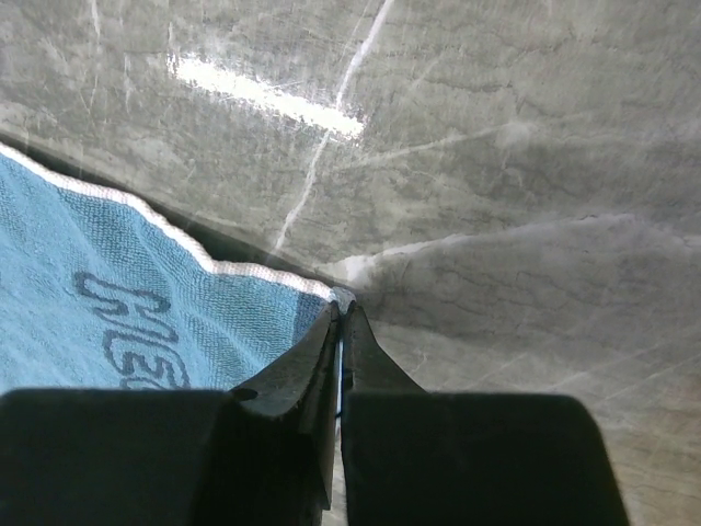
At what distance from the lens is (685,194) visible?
3.90 inches

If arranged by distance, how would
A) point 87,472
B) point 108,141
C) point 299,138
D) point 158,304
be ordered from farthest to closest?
1. point 158,304
2. point 108,141
3. point 299,138
4. point 87,472

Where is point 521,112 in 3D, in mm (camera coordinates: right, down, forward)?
(38, -35, 100)

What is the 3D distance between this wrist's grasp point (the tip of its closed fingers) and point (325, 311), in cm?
1.5

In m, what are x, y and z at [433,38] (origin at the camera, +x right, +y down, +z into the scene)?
(0.017, -0.050, 0.097)

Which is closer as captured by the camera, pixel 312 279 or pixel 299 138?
pixel 299 138

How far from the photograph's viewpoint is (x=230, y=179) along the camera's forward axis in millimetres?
139

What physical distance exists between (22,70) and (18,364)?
20.7 centimetres

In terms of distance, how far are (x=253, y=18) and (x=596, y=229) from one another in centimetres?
10.3

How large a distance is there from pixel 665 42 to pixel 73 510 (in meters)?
0.115

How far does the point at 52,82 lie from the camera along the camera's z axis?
14.0 cm

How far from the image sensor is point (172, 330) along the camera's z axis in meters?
0.193

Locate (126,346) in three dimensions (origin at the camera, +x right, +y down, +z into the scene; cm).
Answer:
(-11.7, 4.3, 21.4)

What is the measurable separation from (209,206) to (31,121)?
73mm

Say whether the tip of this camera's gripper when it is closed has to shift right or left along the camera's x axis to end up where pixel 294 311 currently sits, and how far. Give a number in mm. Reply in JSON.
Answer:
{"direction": "left", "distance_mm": 19}

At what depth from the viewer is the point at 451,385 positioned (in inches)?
6.31

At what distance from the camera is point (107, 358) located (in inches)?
8.95

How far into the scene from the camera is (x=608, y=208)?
0.106 m

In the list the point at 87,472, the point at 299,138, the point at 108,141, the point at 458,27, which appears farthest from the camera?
the point at 108,141

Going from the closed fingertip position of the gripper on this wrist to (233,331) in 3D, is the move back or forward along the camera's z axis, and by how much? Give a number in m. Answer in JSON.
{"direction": "forward", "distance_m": 0.026}

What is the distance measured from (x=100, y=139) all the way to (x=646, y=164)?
16.4 cm

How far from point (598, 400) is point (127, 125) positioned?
18.0 cm

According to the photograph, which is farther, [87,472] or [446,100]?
[446,100]

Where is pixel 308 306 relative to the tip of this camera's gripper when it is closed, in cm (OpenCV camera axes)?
(-1.3, -0.2, 0.8)

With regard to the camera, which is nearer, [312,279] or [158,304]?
[312,279]

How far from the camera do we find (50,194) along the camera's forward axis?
16.6cm

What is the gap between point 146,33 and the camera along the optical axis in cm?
11.9
